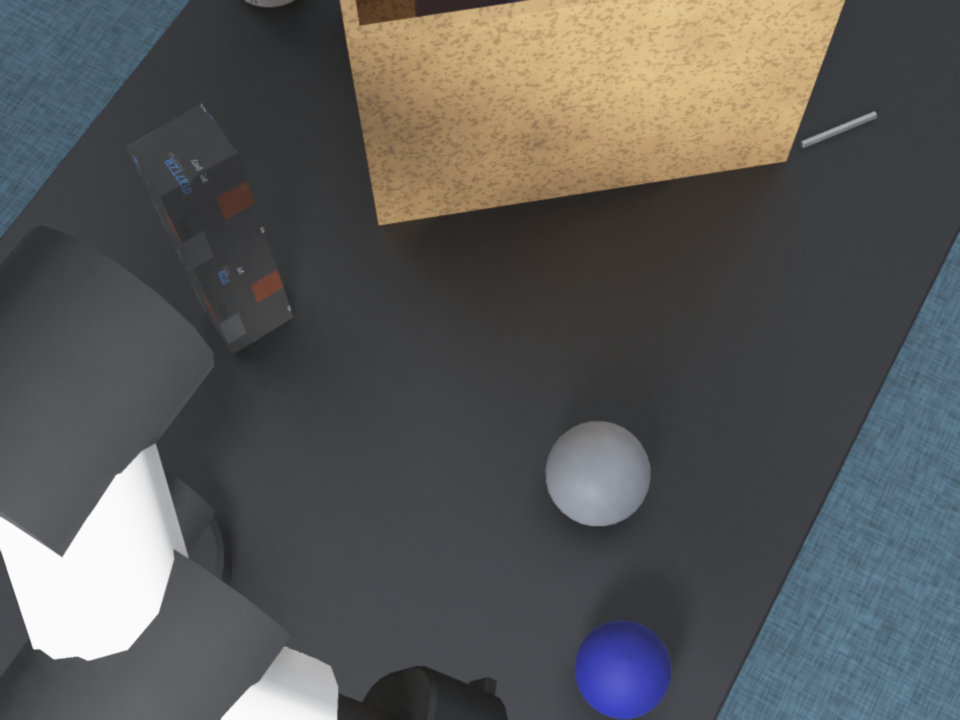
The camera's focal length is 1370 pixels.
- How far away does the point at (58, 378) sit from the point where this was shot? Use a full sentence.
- From the viewpoint of this photo, the point at (58, 378) is 44.0cm away.
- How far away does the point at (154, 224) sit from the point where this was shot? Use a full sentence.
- From the viewpoint of this photo, the point at (154, 224) is 98.6cm away.
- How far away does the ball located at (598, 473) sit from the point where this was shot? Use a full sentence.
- From the viewpoint of this photo, the ball located at (598, 473) is 84.0cm away.
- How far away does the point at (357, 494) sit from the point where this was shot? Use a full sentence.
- From the viewpoint of this photo, the point at (357, 494) is 90.5cm away.
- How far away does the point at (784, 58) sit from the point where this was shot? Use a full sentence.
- From the viewpoint of this photo, the point at (784, 58) is 87.3cm away.
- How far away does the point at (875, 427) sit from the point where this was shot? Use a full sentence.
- From the viewpoint of this photo, the point at (875, 427) is 160.5cm away.
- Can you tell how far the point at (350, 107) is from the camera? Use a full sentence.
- The distance between the lens and the point at (350, 107) is 102.2cm.
